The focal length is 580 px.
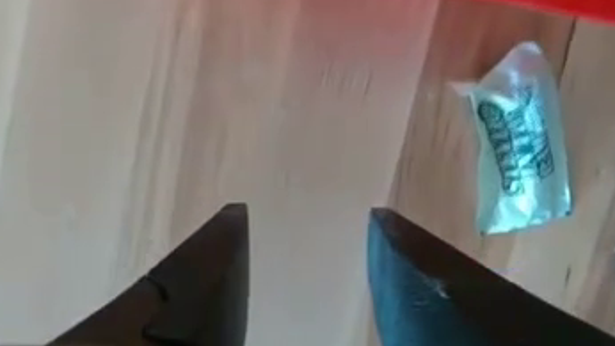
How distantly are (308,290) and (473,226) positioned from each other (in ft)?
0.199

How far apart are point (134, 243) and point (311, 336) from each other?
0.233 feet

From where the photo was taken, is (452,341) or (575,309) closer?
(452,341)

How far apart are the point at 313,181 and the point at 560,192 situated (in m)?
0.081

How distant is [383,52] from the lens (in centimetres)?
19.2

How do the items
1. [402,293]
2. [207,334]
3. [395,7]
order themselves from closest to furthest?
[207,334] < [402,293] < [395,7]

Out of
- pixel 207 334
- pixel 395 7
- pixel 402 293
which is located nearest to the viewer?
pixel 207 334

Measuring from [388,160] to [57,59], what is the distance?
120 mm

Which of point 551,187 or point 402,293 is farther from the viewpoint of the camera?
point 551,187

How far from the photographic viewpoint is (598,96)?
0.635 feet

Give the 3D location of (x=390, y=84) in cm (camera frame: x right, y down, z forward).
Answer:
(2.7, -3.0, 19.3)

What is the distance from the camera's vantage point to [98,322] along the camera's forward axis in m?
0.064

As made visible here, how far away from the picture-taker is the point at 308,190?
0.199 meters

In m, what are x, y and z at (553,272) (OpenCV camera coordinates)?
(0.083, 0.033, 0.203)

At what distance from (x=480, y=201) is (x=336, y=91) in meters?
0.061

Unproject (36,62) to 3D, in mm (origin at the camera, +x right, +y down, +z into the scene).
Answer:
(-95, -39, 193)

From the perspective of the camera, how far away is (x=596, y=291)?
0.204 metres

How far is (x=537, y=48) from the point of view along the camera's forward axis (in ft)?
0.601

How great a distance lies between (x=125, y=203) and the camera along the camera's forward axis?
0.201 m

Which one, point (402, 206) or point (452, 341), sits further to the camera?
point (402, 206)

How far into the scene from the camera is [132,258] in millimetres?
204

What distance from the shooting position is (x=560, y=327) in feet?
0.223
